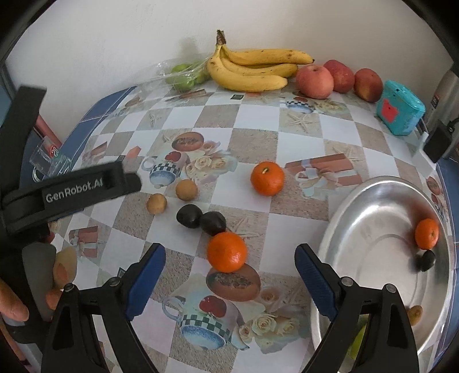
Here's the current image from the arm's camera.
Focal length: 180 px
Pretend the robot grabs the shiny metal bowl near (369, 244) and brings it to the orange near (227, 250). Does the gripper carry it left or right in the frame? left
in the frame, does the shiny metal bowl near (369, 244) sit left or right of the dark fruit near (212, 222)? right
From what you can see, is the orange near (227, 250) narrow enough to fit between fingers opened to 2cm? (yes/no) No
